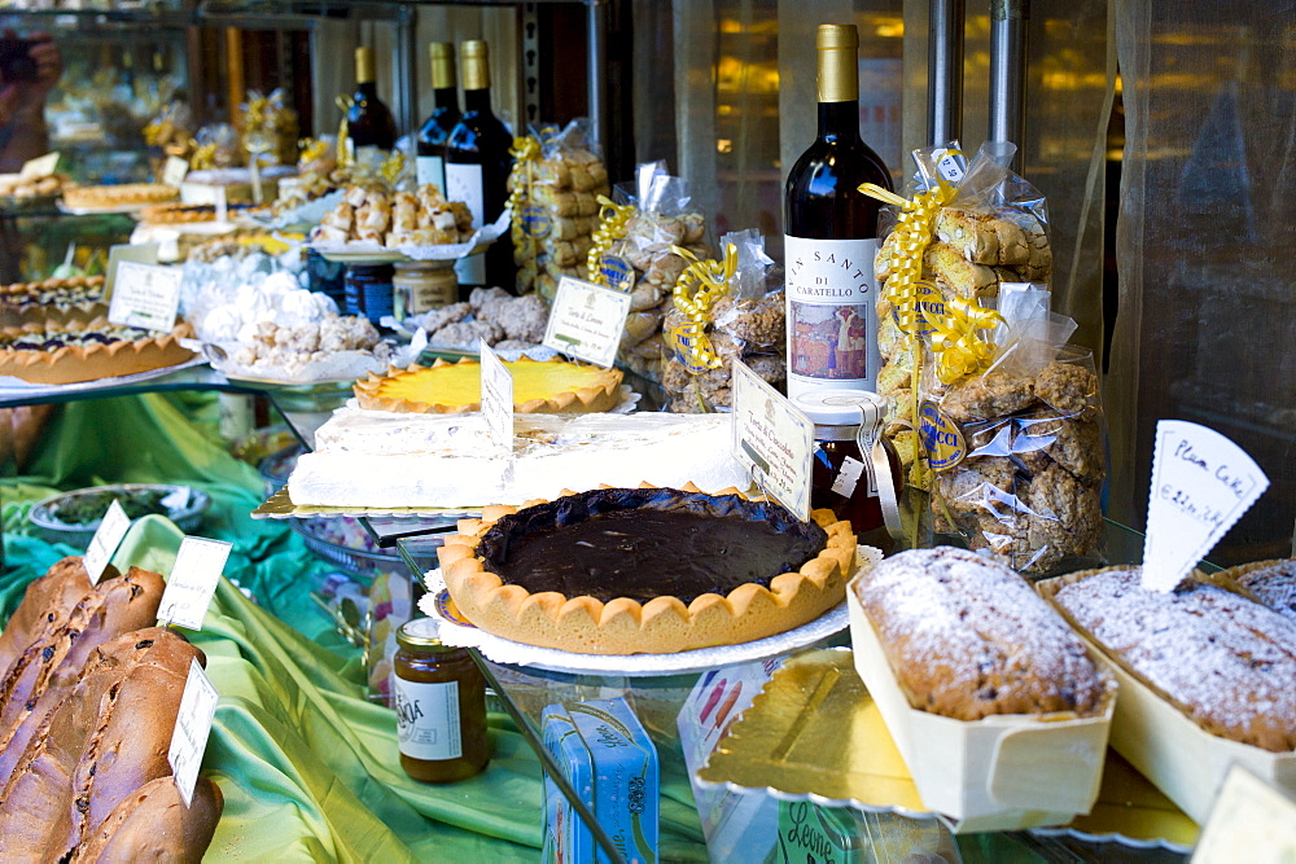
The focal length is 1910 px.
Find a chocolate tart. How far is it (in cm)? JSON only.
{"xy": [644, 571], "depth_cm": 128.7}
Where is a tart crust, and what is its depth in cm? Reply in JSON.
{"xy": [651, 615], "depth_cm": 120.9}
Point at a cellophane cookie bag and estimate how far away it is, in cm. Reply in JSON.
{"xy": [948, 266], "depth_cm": 138.7}
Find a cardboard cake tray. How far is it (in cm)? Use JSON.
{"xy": [872, 773], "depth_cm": 105.3}
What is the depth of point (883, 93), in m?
1.934
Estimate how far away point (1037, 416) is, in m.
1.289
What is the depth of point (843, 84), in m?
1.439
